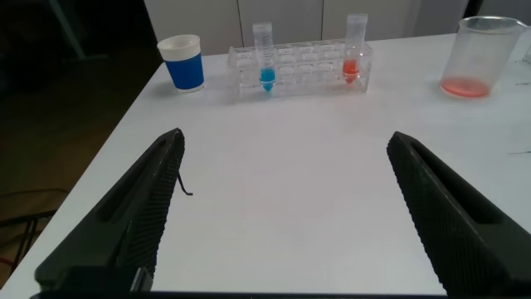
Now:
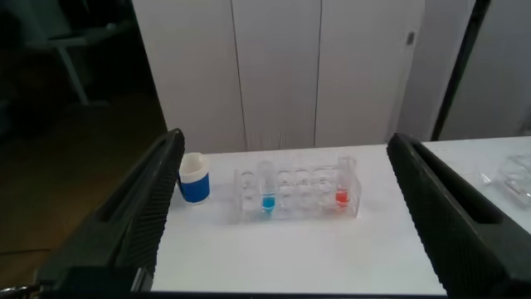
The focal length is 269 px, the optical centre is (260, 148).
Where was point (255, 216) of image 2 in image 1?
[253, 96]
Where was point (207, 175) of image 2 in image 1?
[199, 56]
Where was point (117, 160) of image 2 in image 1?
[118, 110]
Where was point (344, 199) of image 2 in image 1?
[352, 70]
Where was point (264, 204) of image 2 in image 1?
[262, 78]
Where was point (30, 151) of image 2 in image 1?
[31, 105]
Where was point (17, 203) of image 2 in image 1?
[22, 152]
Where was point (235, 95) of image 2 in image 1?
[234, 24]
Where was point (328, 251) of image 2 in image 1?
[334, 119]
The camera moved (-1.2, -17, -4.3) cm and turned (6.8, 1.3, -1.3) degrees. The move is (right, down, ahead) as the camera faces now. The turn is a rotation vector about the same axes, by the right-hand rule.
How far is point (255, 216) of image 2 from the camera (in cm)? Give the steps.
In image 1: (253, 96)
Lens distortion: small
With the camera's turn undone = (253, 96) rotated by (-6.8, -1.3, 1.3) degrees = (248, 128)
Parallax in y = 128 - 216 = -88 px
Pixels from centre = 128 - 148 = -20 px
Depth = (focal length * move down - pixels from centre * move ahead) / parallax = (269 * (-17) - (-20) * (-4.3)) / (-88) = (-4573 - 86) / (-88) = -4659 / (-88) = 52.9 cm
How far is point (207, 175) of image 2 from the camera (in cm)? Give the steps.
In image 1: (199, 56)
Lens distortion: small
With the camera's turn undone = (199, 56) rotated by (-6.8, -1.3, 1.3) degrees = (196, 89)
Parallax in y = 89 - 175 = -86 px
Pixels from centre = 89 - 148 = -59 px
Depth = (focal length * move down - pixels from centre * move ahead) / parallax = (269 * (-17) - (-59) * (-4.3)) / (-86) = (-4573 - 253.7) / (-86) = -4826.7 / (-86) = 56.1 cm
